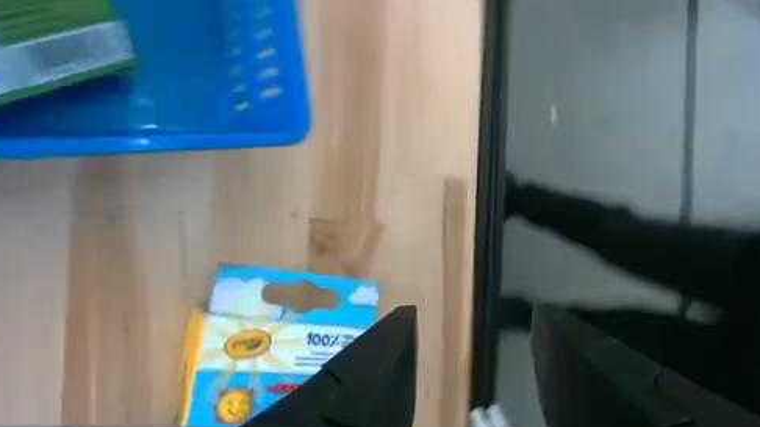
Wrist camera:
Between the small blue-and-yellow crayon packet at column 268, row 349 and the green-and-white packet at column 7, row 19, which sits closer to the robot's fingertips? the small blue-and-yellow crayon packet
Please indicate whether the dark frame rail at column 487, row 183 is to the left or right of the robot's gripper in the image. right
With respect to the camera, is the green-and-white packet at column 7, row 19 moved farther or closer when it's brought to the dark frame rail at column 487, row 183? farther
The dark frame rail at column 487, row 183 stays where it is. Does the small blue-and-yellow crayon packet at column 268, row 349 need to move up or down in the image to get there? up
